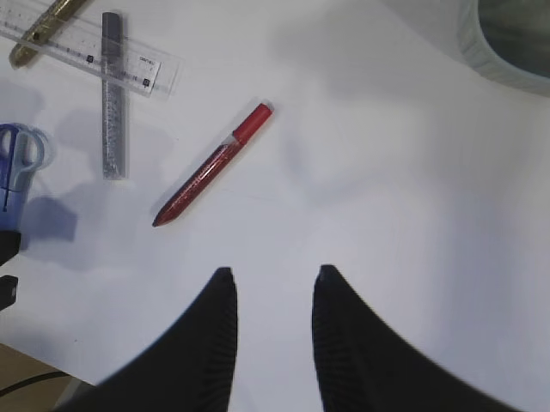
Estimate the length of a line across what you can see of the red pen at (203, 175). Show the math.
Real size ≈ 13.0 cm
Endpoints: (157, 226), (268, 106)
Size in pixels = sqrt((268 - 157)^2 + (226 - 106)^2) = 163 px
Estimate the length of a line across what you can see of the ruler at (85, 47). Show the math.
Real size ≈ 3.7 cm
Endpoints: (77, 67), (95, 24)
Size in pixels = sqrt((95 - 77)^2 + (67 - 24)^2) = 47 px
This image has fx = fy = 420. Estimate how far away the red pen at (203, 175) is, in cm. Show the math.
Distance from the camera = focal length * real size / size in pixels = 420 * 13.0 / 163 = 33.5 cm
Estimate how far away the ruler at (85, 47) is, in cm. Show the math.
Distance from the camera = focal length * real size / size in pixels = 420 * 3.7 / 47 = 33.1 cm
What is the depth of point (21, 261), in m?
0.380
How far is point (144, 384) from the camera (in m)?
0.067
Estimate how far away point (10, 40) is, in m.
0.359
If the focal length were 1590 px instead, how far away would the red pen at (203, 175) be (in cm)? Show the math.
Distance from the camera = focal length * real size / size in pixels = 1590 * 13.0 / 163 = 126.8 cm
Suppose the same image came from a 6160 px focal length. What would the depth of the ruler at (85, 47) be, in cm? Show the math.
Distance from the camera = focal length * real size / size in pixels = 6160 * 3.7 / 47 = 484.9 cm
